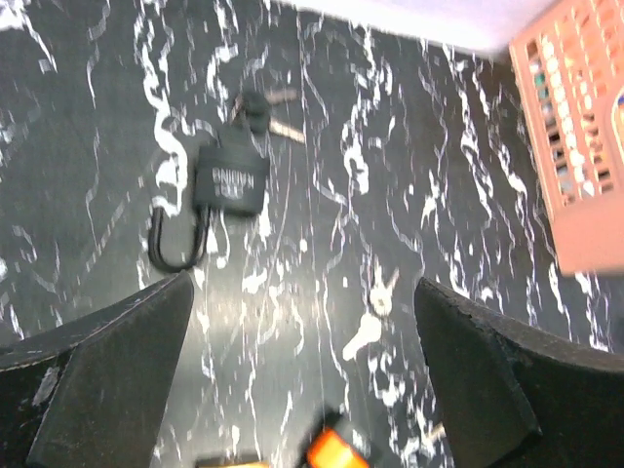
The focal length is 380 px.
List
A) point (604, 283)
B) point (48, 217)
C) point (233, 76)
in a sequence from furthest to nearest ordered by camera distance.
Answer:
1. point (604, 283)
2. point (233, 76)
3. point (48, 217)

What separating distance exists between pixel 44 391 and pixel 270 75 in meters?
0.34

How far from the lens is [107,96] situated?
29.8cm

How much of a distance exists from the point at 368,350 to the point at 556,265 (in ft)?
0.90

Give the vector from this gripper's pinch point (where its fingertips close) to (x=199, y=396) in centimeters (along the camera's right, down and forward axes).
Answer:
(-7.3, 9.4, 12.0)

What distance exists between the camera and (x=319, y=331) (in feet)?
1.03

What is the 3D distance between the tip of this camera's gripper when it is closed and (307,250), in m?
0.18

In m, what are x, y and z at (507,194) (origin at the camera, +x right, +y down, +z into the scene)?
(0.235, -0.049, 0.441)

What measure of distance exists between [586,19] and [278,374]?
50.8 cm

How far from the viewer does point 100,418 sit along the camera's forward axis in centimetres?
8.6

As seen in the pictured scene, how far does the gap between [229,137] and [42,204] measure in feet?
0.48

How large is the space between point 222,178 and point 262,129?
77mm

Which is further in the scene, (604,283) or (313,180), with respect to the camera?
(604,283)

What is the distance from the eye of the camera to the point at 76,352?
7.7 cm

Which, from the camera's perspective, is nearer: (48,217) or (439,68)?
(48,217)

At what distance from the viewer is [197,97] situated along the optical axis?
0.33 metres

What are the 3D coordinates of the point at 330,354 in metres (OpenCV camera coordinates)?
(0.021, 0.096, 0.313)

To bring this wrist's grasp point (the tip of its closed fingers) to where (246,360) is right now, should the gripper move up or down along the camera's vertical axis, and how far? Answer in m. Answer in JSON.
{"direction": "down", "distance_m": 0.074}

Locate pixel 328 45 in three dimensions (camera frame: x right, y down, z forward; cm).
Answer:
(2.4, -19.9, 39.6)

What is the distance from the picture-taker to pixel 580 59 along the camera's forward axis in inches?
17.01

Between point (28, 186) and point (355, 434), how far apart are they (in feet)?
0.95

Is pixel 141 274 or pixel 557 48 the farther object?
pixel 557 48

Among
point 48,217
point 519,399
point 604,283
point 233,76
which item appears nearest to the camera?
point 519,399

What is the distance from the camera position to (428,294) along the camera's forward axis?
0.13 m

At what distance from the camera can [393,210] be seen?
37.4cm

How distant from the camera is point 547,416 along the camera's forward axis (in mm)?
65

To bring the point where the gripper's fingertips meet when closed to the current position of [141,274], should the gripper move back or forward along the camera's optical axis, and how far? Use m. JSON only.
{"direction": "forward", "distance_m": 0.126}
